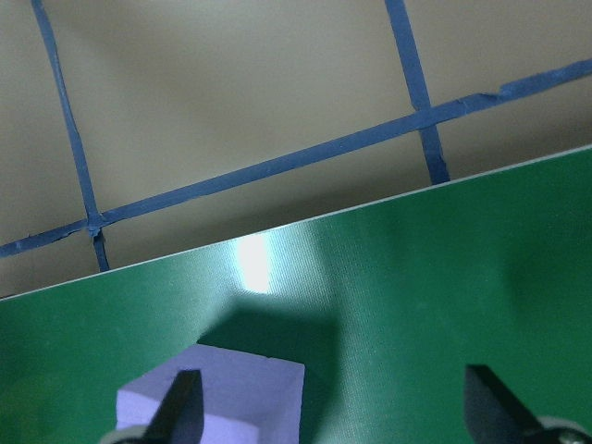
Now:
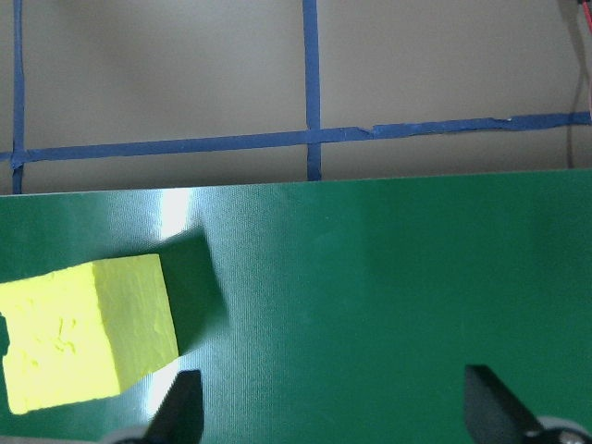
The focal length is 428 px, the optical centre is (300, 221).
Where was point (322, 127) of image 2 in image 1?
[433, 104]
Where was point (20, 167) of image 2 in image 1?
[99, 233]
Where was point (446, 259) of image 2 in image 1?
out of view
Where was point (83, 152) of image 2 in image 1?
[161, 200]
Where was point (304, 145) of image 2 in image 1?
[416, 132]
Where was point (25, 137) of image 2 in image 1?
[96, 198]
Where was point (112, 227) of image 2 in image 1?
[225, 286]
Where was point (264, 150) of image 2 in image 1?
[366, 149]
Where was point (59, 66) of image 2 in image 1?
[112, 112]
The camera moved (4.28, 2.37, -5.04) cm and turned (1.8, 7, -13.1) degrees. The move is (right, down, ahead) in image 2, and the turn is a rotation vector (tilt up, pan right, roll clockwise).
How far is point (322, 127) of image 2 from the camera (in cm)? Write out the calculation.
In image 1: (433, 104)
Lens distortion: small
Corrected for the turn = (433, 104) rotated by (-1.8, -7, 13.1) degrees = (398, 148)
Disparity in x = 398 − 322 = 76 px
Pixels from centre = 398 − 300 = 98 px
Depth = (focal length × move right − pixels from centre × move ahead) ÷ disparity = (428 × 4.28 − 98 × (-5.04)) ÷ 76 = (1831.84 − (-493.92)) ÷ 76 = 2325.76 ÷ 76 = 30.6 cm
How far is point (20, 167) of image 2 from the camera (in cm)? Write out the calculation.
In image 1: (99, 233)
Lens distortion: small
Corrected for the turn = (99, 233) rotated by (-1.8, -7, 13.1) degrees = (33, 192)
Disparity in y = 192 − 167 = 25 px
Pixels from centre = 192 − 221 = -29 px
Depth = (focal length × move down − pixels from centre × move ahead) ÷ disparity = (428 × 2.37 − (-29) × (-5.04)) ÷ 25 = (1014.36 − 146.16) ÷ 25 = 868.2 ÷ 25 = 34.7 cm
